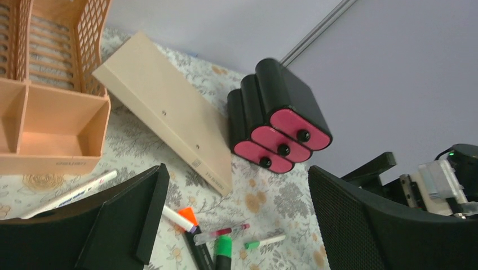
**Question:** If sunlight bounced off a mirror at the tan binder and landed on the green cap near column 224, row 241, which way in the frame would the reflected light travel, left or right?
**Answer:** Right.

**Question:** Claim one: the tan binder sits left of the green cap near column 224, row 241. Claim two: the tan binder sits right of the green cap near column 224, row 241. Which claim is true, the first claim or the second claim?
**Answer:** The first claim.

